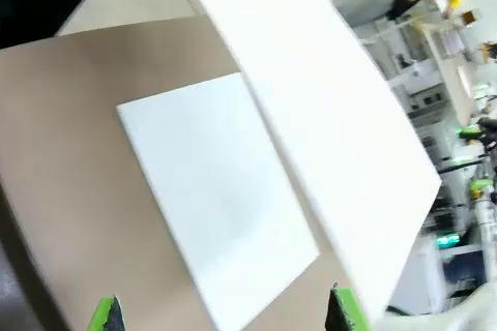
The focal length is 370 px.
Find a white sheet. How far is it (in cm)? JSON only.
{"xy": [214, 175], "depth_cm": 45.8}
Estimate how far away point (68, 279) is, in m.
0.322
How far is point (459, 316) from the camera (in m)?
0.703
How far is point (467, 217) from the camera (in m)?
2.183
